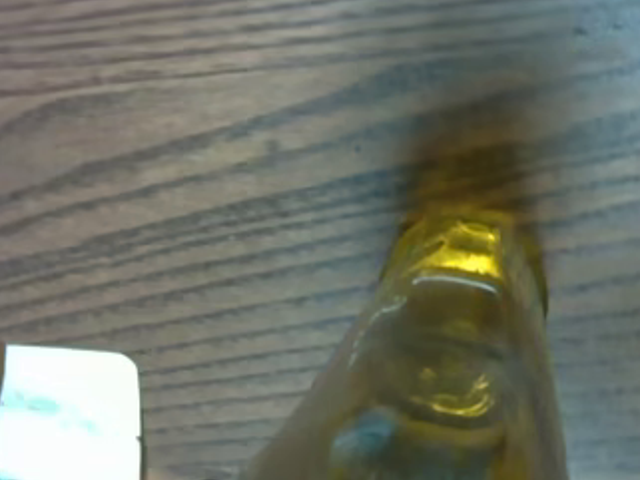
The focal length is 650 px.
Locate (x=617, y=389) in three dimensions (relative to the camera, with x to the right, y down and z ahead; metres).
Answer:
(0.085, 0.043, 0.172)

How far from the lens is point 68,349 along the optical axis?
222mm

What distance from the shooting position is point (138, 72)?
0.639 feet

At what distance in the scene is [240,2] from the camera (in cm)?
18.2

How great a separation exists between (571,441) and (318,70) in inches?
5.06

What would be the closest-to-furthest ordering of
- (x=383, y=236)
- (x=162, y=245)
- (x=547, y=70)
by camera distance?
1. (x=547, y=70)
2. (x=383, y=236)
3. (x=162, y=245)

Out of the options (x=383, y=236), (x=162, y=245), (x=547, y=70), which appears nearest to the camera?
(x=547, y=70)

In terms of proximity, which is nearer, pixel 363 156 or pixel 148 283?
pixel 363 156

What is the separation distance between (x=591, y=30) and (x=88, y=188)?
149 mm

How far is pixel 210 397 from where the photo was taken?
0.211m

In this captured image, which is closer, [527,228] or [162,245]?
[527,228]

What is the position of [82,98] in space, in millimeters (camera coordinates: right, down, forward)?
(-66, -40, 201)

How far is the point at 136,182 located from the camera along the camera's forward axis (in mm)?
202

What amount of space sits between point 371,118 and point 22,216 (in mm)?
113

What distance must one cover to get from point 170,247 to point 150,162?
0.026m

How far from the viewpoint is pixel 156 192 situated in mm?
201

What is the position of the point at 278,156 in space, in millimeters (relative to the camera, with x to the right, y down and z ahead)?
(-11, -23, 187)

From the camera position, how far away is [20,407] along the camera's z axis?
0.223 metres

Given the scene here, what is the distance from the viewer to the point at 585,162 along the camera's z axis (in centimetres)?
16.3

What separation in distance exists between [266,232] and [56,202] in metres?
0.066

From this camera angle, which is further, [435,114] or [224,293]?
[224,293]

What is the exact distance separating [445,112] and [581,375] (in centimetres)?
8.4

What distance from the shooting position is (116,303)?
213 millimetres
